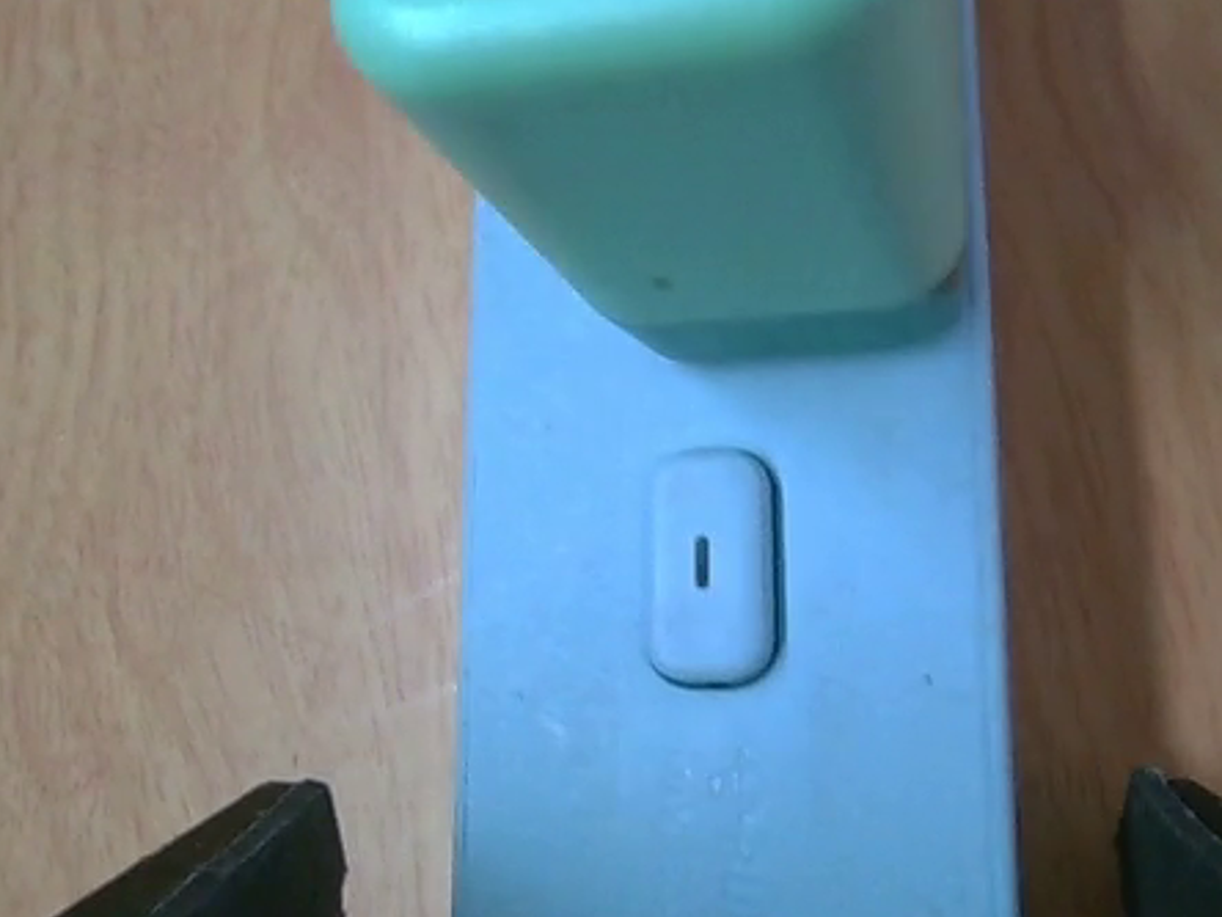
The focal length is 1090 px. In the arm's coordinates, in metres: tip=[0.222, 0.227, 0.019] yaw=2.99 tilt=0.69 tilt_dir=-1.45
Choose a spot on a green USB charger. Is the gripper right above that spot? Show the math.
Green USB charger: at (667, 23)
Spot straight below the gripper: (725, 841)
Gap right in the picture ≈ 0.011 m, after correcting for the viewing angle (in raw pixels, the point is left of the landing spot)
Gap up in the picture ≈ 0.038 m
Picture right, in the arm's axes = (cos(yaw), sin(yaw)) = (cos(2.99), sin(2.99)) = (-0.989, 0.151)
Picture up, in the arm's axes = (-sin(yaw), cos(yaw)) = (-0.151, -0.989)
Move = gap right * picture right + gap up * picture up = 0.011 * (-0.989, 0.151) + 0.038 * (-0.151, -0.989) = (-0.017, -0.036) m
Goal = tip + move = (0.222, 0.227) + (-0.017, -0.036) = (0.205, 0.191) m
Distance to move = sqrt((-0.017)^2 + (-0.036)^2) = 0.040 m
Lined up (within 0.02 m)? 0.040 >= 0.02, so no
